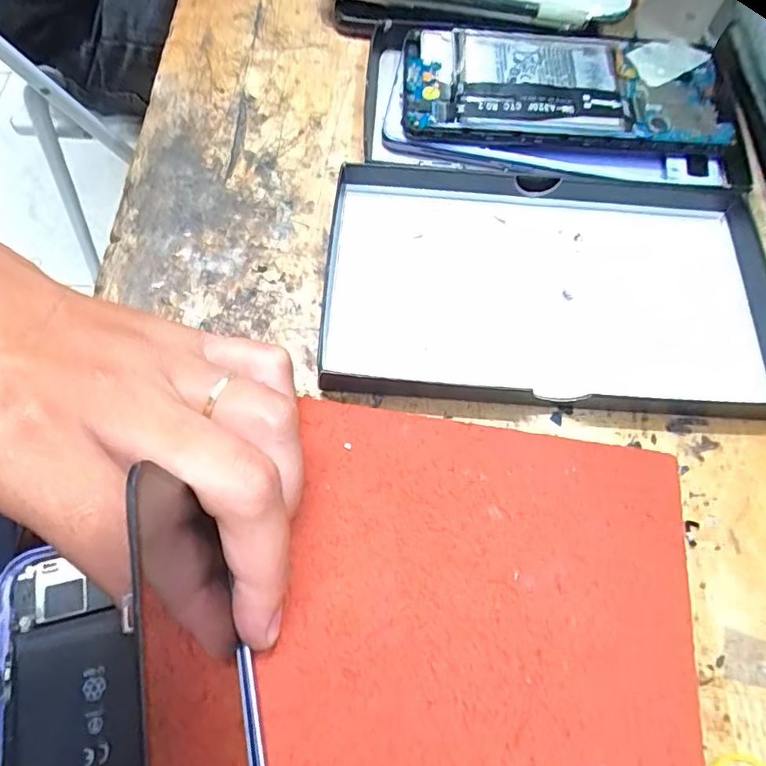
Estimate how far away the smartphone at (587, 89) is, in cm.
25.0
